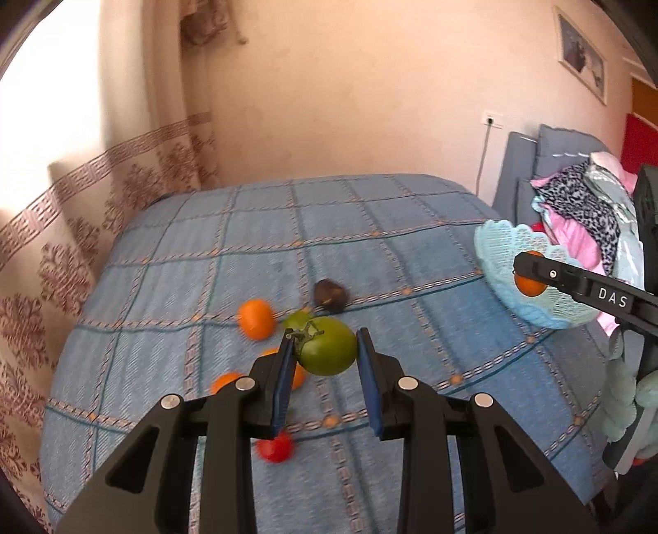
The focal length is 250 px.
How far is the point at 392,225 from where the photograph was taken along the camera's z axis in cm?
41.5

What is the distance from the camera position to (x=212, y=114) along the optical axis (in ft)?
3.022

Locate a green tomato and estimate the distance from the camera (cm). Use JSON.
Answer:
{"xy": [329, 348], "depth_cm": 10.4}

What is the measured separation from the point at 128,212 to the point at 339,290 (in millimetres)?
580

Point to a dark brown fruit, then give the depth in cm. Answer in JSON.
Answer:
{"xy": [330, 295], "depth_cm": 27.0}

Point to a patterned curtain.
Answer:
[62, 230]

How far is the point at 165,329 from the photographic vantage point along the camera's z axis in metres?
0.245

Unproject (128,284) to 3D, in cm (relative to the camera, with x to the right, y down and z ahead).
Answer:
(-29.6, 1.9, 29.4)

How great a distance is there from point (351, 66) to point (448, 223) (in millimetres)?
975

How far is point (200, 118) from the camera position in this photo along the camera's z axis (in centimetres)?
86.8

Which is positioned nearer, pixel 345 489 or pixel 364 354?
pixel 364 354

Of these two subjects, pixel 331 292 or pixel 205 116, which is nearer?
pixel 331 292

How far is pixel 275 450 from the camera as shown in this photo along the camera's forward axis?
15.0cm

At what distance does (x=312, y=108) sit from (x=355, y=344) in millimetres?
1185

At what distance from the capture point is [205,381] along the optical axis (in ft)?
0.673

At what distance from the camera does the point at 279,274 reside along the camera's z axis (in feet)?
1.073

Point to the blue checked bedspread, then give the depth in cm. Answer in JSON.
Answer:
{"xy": [370, 230], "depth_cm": 40.5}

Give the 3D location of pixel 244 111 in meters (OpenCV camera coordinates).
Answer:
(-0.376, -0.732, 0.951)

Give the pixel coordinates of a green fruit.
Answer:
(297, 319)

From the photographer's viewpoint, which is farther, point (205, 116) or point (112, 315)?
point (205, 116)

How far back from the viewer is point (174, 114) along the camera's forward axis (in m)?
0.571

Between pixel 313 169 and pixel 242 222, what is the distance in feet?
2.905

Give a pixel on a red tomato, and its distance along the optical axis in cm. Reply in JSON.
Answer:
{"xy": [276, 449], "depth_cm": 15.1}
